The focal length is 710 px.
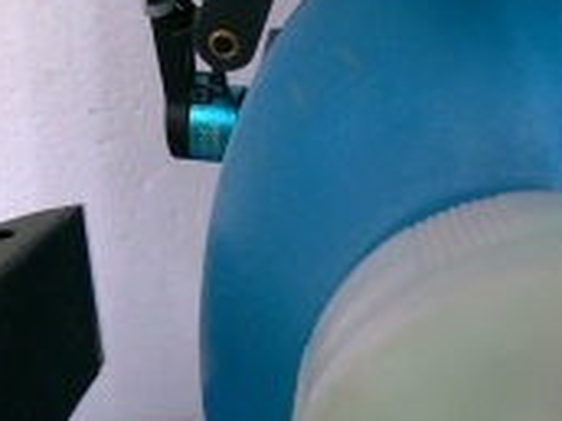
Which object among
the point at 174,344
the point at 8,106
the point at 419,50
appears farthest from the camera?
the point at 174,344

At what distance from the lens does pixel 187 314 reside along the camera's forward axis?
12.39 inches

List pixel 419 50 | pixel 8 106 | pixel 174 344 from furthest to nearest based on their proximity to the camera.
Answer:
1. pixel 174 344
2. pixel 8 106
3. pixel 419 50

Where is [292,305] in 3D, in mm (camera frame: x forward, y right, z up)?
(79, 1, -10)

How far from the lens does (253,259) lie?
3.16 inches

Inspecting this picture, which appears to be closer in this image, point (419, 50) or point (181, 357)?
point (419, 50)

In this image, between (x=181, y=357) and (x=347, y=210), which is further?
(x=181, y=357)

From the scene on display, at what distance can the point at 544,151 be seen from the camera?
0.235ft

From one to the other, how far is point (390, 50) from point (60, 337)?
55 millimetres

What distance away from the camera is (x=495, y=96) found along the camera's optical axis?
7.3 cm

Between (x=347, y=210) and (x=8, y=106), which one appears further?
(x=8, y=106)

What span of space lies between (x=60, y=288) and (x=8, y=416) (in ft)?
0.058

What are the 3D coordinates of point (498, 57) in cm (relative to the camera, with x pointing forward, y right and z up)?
(7.3, 2.3, 1.6)

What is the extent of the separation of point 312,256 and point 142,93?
22.8 cm

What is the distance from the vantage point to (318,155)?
0.077 meters

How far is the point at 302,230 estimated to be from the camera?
7.8 cm

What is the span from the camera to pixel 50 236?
9.2 cm

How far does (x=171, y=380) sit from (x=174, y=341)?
0.019 m

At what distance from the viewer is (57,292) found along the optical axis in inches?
3.69

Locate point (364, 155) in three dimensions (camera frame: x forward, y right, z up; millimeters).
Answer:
(76, 9, 6)

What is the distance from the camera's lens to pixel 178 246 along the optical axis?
0.307 m

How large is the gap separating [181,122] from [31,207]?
0.188 m
